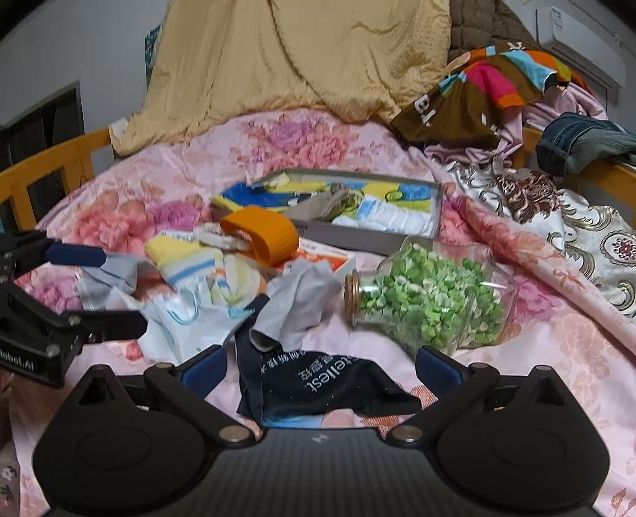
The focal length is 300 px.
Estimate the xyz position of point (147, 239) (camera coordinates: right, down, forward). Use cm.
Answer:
(-26.8, -3.3, 41.1)

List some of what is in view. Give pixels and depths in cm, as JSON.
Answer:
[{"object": "grey sock", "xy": [294, 306], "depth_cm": 23.8}, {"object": "dark cloth", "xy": [318, 382], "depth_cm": 20.5}]

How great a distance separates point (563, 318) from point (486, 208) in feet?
0.932

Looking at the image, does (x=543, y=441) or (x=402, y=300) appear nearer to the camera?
(x=543, y=441)

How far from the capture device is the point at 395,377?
0.228 meters

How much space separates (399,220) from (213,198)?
295 millimetres

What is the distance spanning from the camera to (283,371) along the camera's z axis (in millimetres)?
219

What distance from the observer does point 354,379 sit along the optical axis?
0.669 feet

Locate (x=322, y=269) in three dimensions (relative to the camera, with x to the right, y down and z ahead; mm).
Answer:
(4, 9, 252)

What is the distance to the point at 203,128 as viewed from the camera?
0.818m

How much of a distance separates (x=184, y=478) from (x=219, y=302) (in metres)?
0.225

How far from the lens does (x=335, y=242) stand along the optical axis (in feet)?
1.257

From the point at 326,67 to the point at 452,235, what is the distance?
793 mm

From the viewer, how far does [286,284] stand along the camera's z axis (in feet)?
0.839

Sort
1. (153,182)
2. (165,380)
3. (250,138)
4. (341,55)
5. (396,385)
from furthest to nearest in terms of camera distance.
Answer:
(341,55), (250,138), (153,182), (396,385), (165,380)

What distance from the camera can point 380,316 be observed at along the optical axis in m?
0.263

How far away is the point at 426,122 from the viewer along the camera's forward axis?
2.375ft

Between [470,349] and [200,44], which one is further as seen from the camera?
[200,44]
